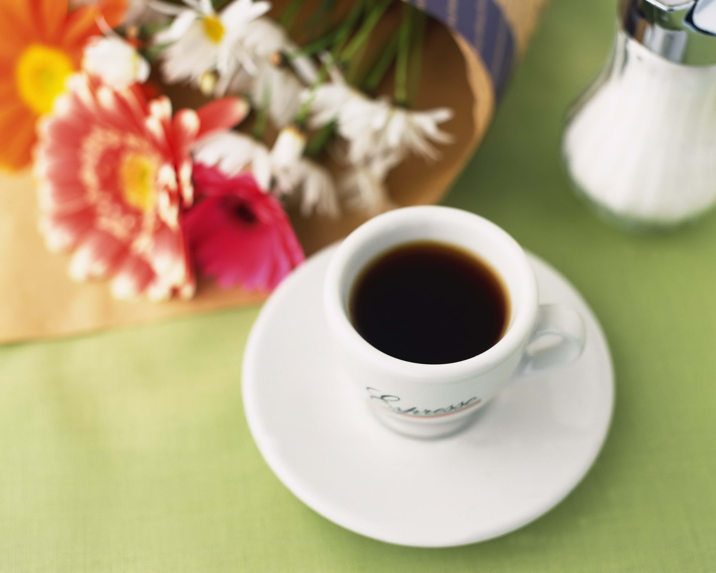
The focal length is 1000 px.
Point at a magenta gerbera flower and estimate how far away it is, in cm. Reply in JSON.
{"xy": [239, 232], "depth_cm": 39.0}
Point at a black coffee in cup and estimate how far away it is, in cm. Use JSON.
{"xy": [430, 303], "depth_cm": 32.9}
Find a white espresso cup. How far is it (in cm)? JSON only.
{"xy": [457, 380], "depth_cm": 28.9}
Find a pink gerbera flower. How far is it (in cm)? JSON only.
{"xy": [123, 183], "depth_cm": 38.5}
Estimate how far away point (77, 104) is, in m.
0.366
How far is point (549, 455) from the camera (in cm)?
32.1
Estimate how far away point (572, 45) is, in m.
0.462
